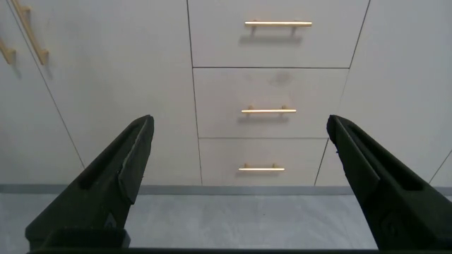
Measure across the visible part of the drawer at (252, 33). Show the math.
Physical size ≈ 39.4 cm
Edge pixels: (191, 33), (358, 33)
Size in pixels = 358 - 191 = 167 px
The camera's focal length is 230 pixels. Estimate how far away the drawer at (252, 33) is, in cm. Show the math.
Depth = focal length × physical size / size in pixels = 230 × 39.4 / 167 = 54.3 cm
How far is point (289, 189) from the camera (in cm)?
88.8
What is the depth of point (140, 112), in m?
0.66
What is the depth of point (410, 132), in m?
0.70
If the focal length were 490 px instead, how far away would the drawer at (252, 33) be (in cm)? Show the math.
Depth = focal length × physical size / size in pixels = 490 × 39.4 / 167 = 115.6 cm
